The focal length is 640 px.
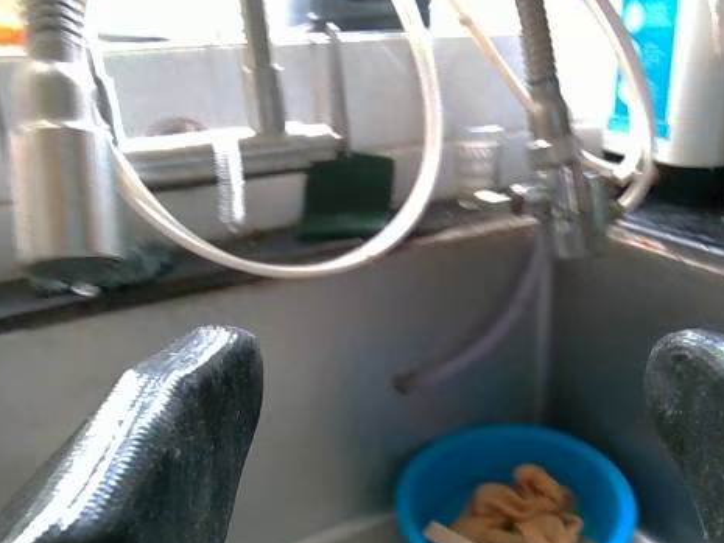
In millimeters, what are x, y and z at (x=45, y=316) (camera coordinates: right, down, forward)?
(-172, 25, 351)

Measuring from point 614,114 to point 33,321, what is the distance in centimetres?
43.1

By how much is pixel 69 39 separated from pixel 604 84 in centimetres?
43.0

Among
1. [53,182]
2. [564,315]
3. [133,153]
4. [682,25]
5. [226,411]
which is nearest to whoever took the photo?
[226,411]

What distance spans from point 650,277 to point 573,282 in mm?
72

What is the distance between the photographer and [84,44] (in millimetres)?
170

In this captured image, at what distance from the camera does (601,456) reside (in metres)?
0.445

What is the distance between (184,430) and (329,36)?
1.229 feet

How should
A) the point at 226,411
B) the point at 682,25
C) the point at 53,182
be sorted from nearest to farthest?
the point at 226,411 < the point at 53,182 < the point at 682,25

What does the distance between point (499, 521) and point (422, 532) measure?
61 millimetres

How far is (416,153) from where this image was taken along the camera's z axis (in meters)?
0.467

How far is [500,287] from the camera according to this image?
0.472 m

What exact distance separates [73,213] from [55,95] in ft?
0.102

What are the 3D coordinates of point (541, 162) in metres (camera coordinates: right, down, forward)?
(0.081, -0.049, 0.275)

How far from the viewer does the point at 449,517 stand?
45.9cm

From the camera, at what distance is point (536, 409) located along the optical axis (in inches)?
20.28

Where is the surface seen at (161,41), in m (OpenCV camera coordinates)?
(-0.122, -0.141, 0.399)

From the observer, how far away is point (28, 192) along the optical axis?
15.4cm

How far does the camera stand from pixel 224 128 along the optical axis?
411 mm

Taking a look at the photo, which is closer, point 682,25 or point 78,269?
point 78,269

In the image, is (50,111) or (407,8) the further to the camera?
(407,8)

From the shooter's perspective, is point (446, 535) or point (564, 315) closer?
point (446, 535)

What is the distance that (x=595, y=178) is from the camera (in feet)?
0.924
